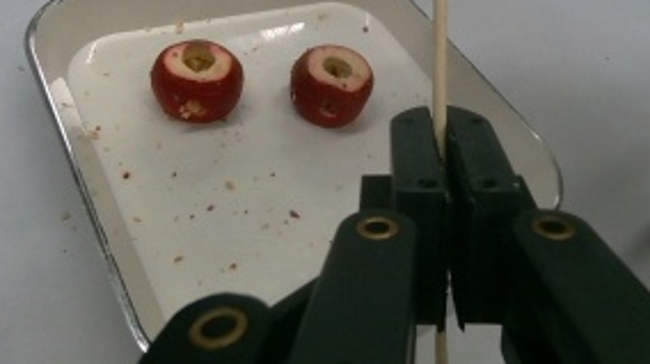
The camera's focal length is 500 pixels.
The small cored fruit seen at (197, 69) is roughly 2.8 cm across.
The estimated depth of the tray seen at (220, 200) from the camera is 15.3 cm.
